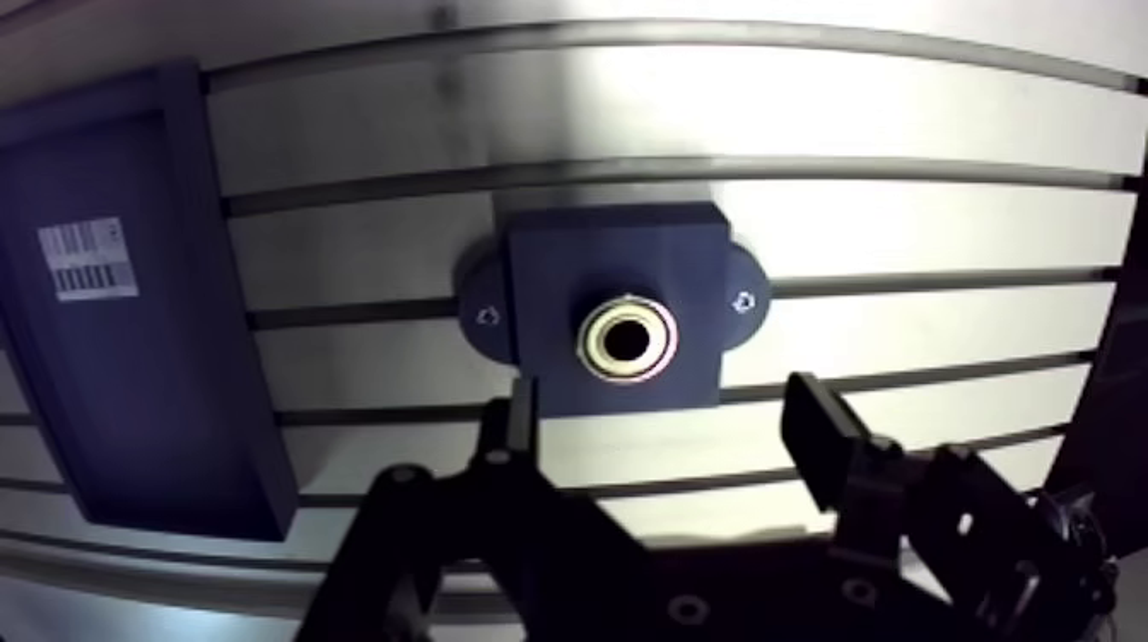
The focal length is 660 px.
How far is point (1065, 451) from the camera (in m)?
0.309
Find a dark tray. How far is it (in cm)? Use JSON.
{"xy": [120, 395], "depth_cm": 26.2}
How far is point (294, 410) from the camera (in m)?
0.281
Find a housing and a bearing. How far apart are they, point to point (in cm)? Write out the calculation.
Housing: at (615, 256), depth ≈ 21.7 cm
Bearing: at (591, 340), depth ≈ 22.3 cm
Gap in the image plane ≈ 2.9 cm
Depth gap = 22.3 - 21.7 = 0.6 cm
Total distance = sqrt(gap in the image plane^2 + depth gap^2) = sqrt(2.9^2 + 0.6^2) = 3.0 cm
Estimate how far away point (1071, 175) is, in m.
0.230
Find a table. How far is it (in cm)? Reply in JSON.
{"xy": [925, 224], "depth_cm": 23.8}
